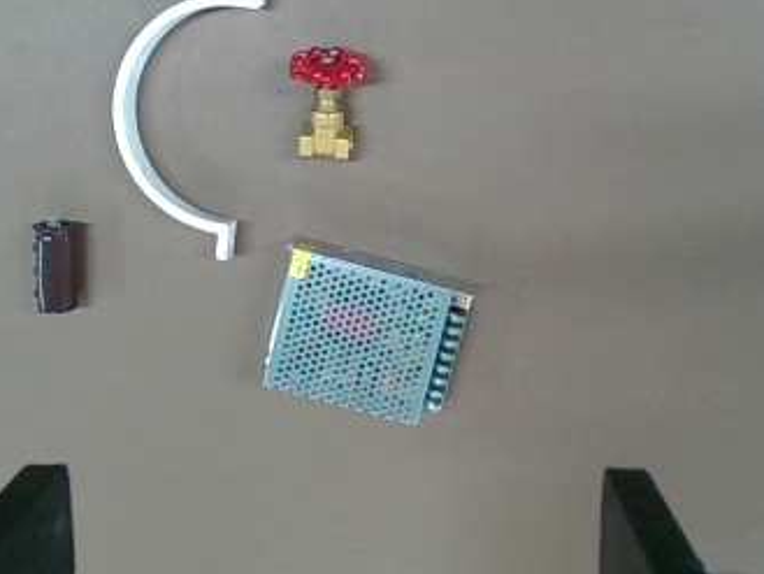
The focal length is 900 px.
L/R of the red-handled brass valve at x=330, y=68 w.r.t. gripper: left
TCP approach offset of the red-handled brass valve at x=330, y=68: 0.426 metres
